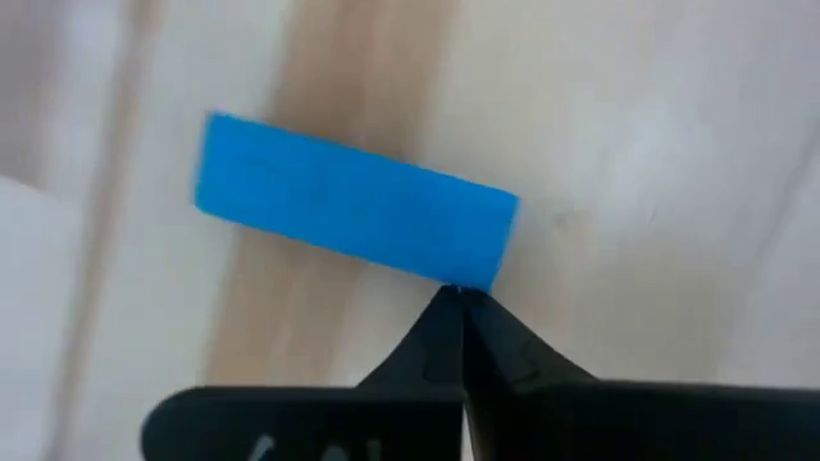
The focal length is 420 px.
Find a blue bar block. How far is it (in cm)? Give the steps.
Position in the image: (372, 206)
Endpoints: (202, 160), (505, 245)
Size in the image = √((505 − 202)² + (245 − 160)²) = 315 px
Physical size ≈ 7.3 cm
Distance = focal length × physical size / size in the image = 420 × 7.3 / 315 = 9.7 cm
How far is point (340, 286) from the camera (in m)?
0.121
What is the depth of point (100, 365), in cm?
13.6
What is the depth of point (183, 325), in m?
0.130
